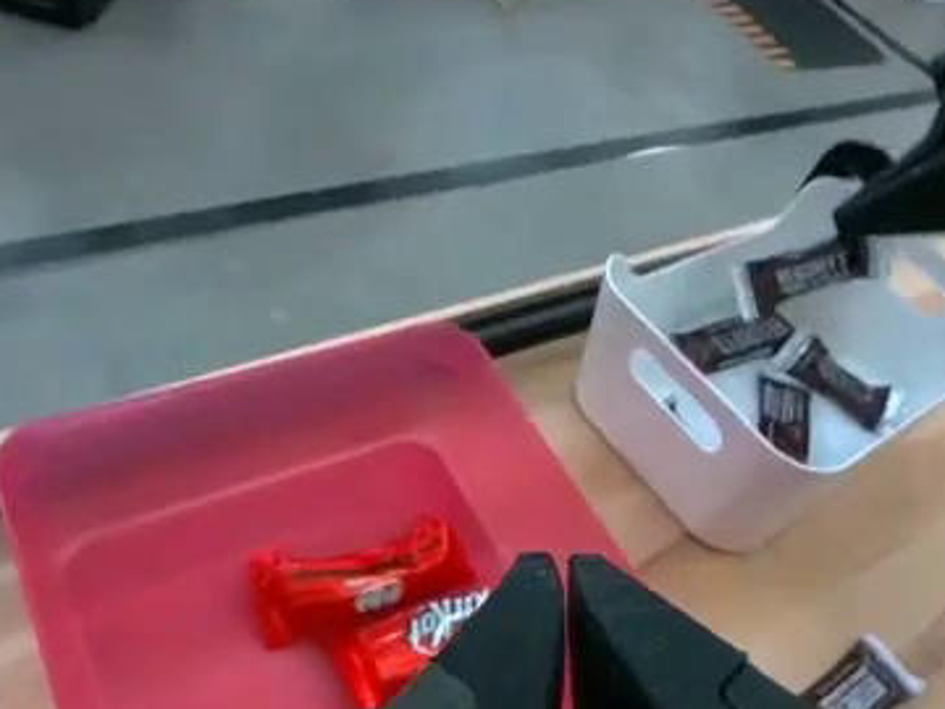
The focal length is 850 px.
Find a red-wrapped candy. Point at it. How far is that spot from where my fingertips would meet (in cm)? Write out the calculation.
Where the fingertips would meet: at (566, 590), depth ≈ 11.0 cm
Red-wrapped candy: at (318, 594), depth ≈ 32.2 cm
Ahead = object depth − fingertip depth = 32.2 − 11.0 = 21.2 cm
Right of the fingertips ≈ -7.4 cm
Down from the fingertips ≈ 3.9 cm
Straight-line distance = √(ahead² + right² + down²) = √(21.2² + (-7.4)² + 3.9²) = 22.8 cm
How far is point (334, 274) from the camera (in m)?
1.683
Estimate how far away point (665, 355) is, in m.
0.360
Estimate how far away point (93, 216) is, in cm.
164.0
